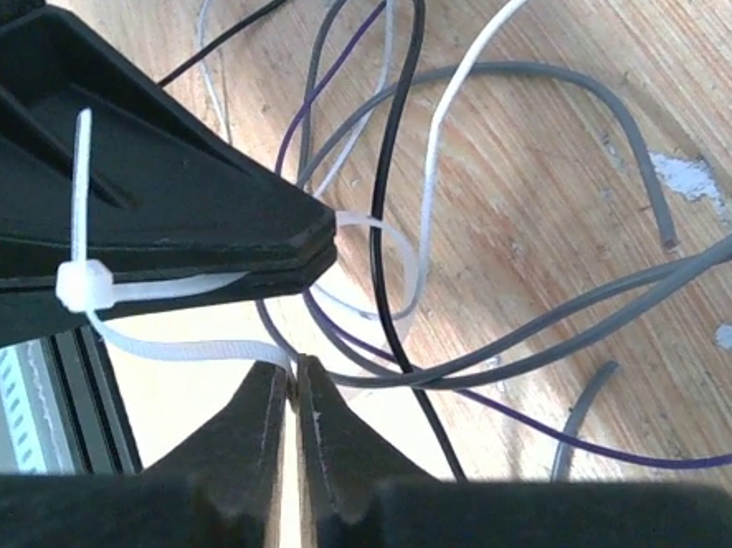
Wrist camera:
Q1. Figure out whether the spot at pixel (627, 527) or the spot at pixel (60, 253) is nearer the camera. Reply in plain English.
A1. Of the spot at pixel (60, 253) and the spot at pixel (627, 527), the shallower in depth is the spot at pixel (627, 527).

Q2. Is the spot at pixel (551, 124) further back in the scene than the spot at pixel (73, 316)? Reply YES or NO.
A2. YES.

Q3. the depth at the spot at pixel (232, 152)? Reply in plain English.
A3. In camera coordinates, the spot at pixel (232, 152) has a depth of 0.126 m.

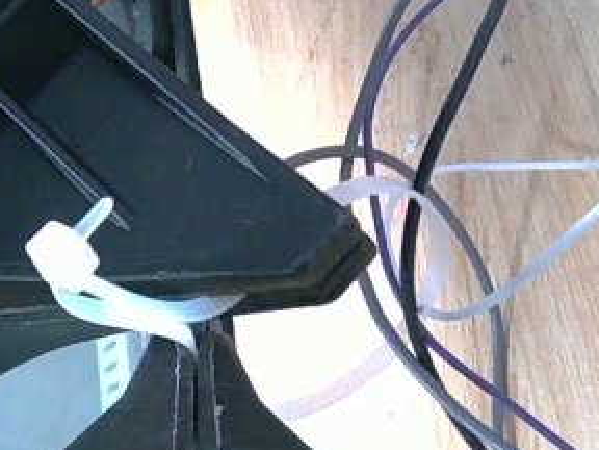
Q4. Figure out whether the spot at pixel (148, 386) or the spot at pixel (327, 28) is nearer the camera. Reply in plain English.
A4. Of the spot at pixel (327, 28) and the spot at pixel (148, 386), the shallower in depth is the spot at pixel (148, 386).

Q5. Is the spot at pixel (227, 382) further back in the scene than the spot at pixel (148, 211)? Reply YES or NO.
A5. NO.

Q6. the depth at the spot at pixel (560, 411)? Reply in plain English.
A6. In camera coordinates, the spot at pixel (560, 411) has a depth of 0.201 m.

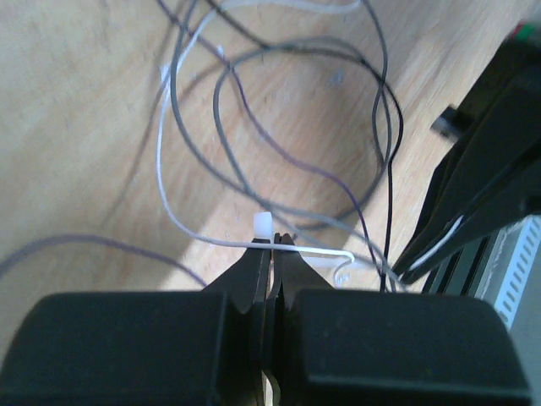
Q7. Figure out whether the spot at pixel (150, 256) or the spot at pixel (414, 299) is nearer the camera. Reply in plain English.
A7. Of the spot at pixel (414, 299) and the spot at pixel (150, 256), the shallower in depth is the spot at pixel (414, 299).

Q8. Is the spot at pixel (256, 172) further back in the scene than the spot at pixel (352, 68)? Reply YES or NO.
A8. NO.

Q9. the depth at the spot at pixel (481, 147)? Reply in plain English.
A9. In camera coordinates, the spot at pixel (481, 147) has a depth of 0.141 m.

